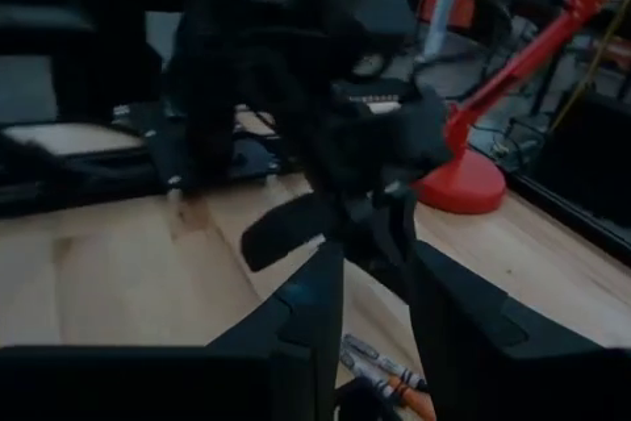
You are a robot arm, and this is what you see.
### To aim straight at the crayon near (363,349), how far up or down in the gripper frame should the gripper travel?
down 16.4 cm

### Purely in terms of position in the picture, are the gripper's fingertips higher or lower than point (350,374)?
higher

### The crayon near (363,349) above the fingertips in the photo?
no

